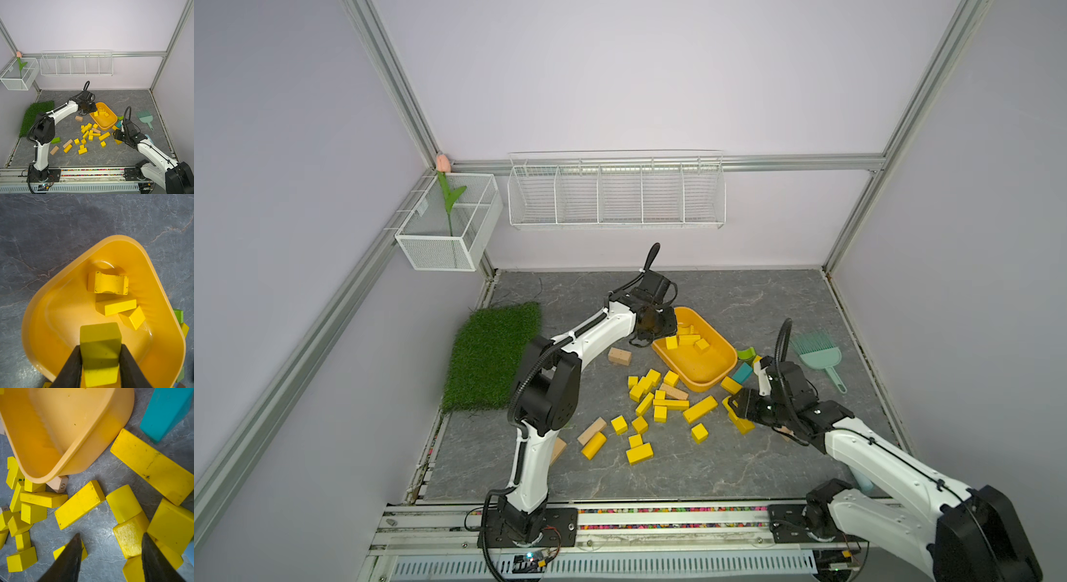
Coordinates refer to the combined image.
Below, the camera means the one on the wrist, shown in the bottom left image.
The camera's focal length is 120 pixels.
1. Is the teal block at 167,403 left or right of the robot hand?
It's right for the teal block at 167,403.
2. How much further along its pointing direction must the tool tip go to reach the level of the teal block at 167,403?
2.1 inches forward.
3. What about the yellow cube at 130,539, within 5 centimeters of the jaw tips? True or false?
true
